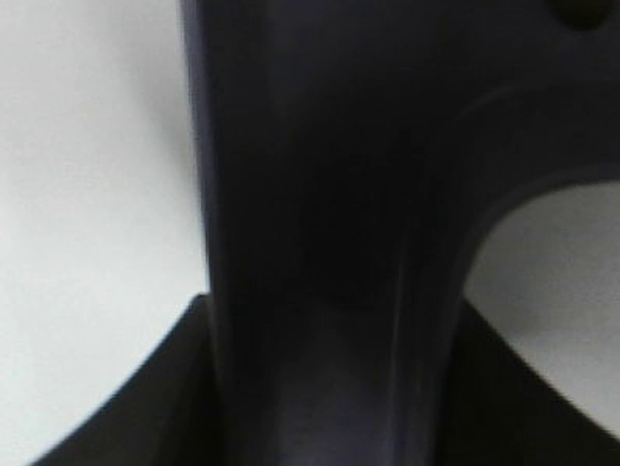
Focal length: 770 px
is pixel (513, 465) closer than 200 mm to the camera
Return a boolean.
true
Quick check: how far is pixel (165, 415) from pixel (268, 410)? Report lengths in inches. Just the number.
1.9
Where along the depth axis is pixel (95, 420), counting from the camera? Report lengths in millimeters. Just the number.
85
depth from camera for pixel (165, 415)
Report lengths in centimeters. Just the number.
8.6
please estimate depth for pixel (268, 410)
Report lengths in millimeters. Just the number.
133
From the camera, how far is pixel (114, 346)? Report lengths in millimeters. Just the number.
167
